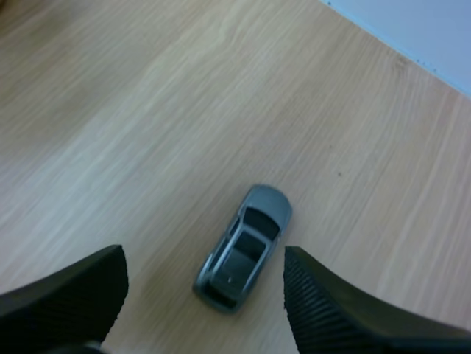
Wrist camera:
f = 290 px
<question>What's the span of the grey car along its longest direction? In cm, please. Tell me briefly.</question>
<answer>Approximately 7 centimeters.</answer>
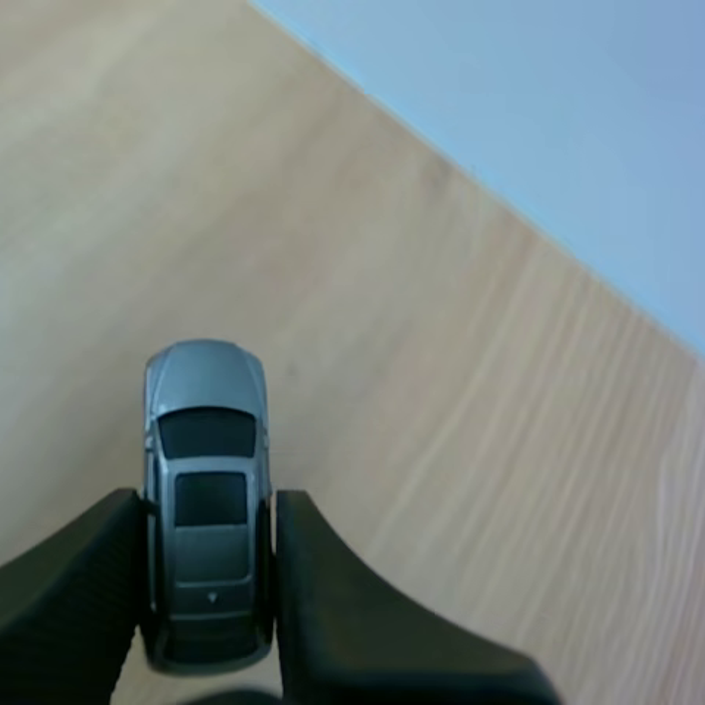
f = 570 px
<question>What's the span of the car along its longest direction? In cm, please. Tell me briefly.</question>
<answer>Approximately 7 centimeters.</answer>
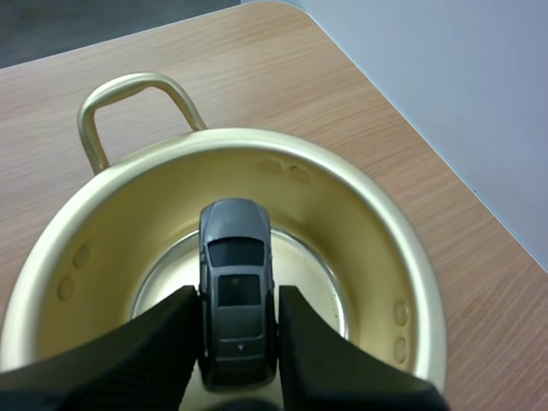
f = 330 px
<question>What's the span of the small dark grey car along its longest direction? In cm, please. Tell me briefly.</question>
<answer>Approximately 6 centimeters.</answer>
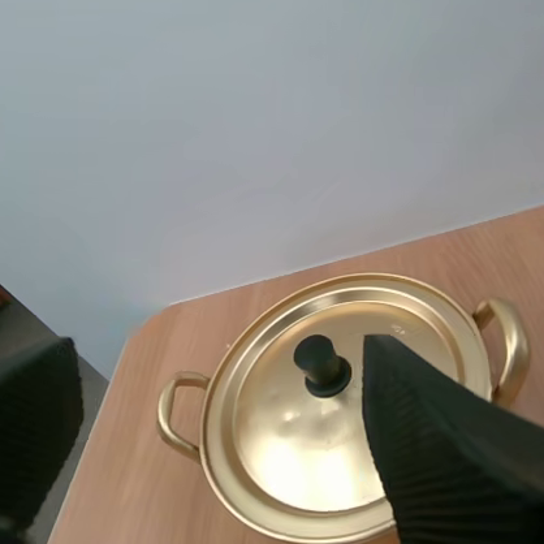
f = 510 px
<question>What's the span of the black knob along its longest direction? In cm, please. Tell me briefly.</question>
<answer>Approximately 3 centimeters.</answer>
